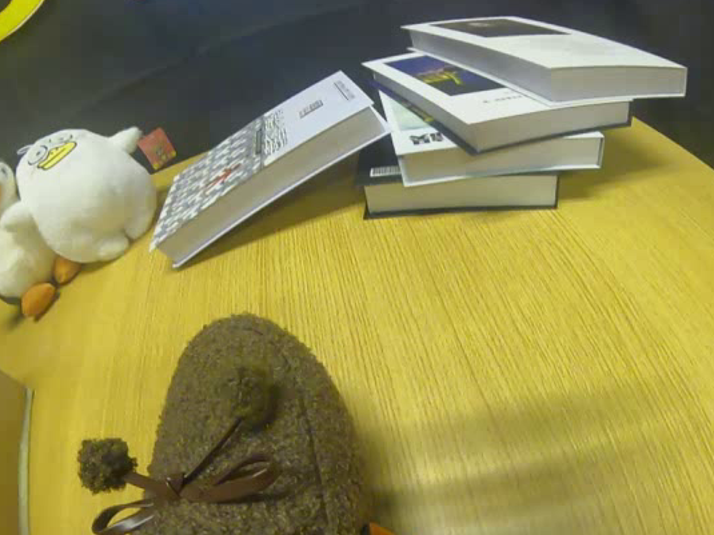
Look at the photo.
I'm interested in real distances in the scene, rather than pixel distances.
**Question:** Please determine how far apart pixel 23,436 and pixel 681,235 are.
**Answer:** approximately 60.8 cm

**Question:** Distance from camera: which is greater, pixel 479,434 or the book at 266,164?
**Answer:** the book at 266,164

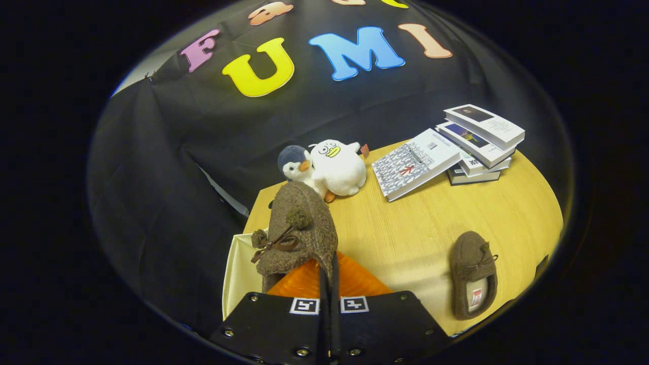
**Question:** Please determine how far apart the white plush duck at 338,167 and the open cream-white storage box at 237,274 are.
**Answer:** approximately 39.7 cm

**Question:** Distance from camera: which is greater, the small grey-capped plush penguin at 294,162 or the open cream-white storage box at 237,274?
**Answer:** the small grey-capped plush penguin

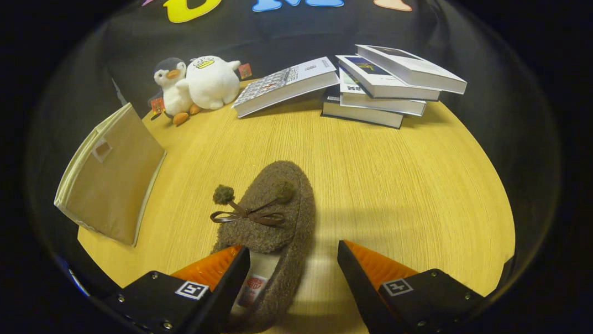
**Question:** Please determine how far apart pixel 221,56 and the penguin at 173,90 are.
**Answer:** approximately 36.9 cm

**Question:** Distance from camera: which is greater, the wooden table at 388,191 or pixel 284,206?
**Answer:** the wooden table at 388,191

